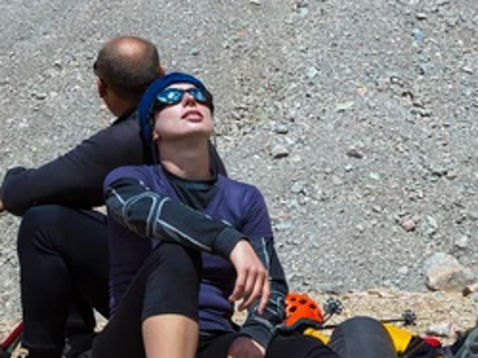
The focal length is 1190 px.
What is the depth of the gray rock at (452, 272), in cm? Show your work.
Edge pixels: (423, 274), (474, 274)
Actual size ≈ 38.1 cm
Apparent size = 474 − 423 = 51 px
Distance from the camera = focal length × actual size / apparent size = 1190 × 38.1 / 51 = 889.0 cm
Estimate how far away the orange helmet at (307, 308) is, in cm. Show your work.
Edge pixels: (285, 319), (325, 319)
Actual size ≈ 19.3 cm
Apparent size = 325 − 285 = 40 px
Distance from the camera = focal length × actual size / apparent size = 1190 × 19.3 / 40 = 574.2 cm
